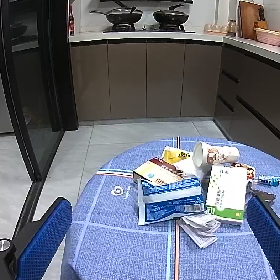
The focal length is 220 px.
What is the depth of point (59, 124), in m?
1.64
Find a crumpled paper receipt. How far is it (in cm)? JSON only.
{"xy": [200, 229], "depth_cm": 34.8}
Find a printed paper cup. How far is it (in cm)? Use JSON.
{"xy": [214, 154], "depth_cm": 43.0}
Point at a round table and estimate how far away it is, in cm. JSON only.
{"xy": [130, 256], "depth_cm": 30.8}
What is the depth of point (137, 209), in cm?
39.6
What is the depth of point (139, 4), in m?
1.80
